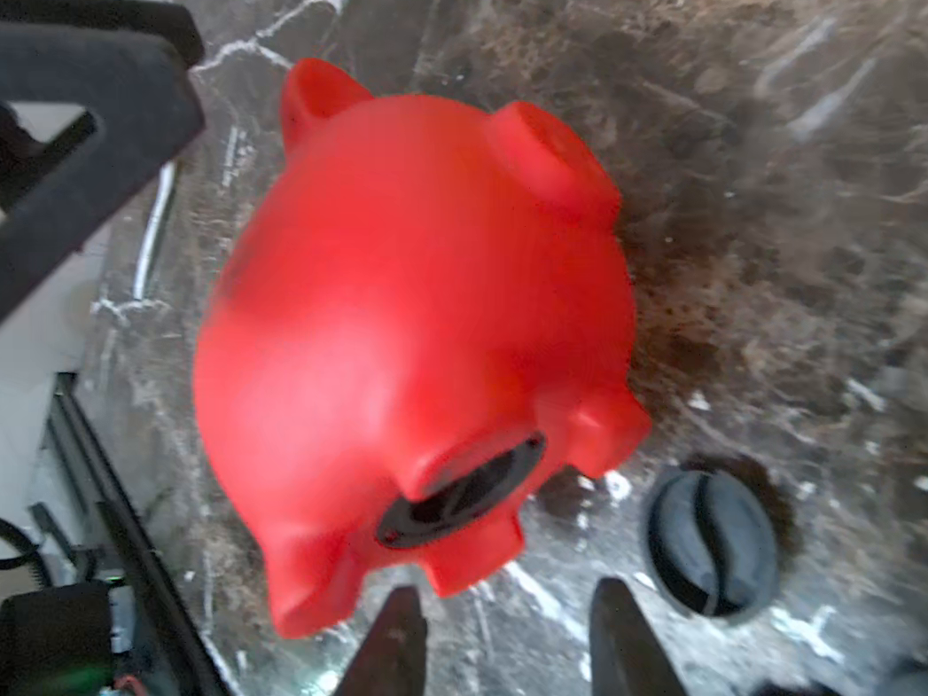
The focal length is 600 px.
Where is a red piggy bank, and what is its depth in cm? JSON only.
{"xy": [418, 334], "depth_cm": 11.3}
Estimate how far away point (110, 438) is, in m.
0.472
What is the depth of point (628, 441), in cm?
13.6
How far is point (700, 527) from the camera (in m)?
0.152
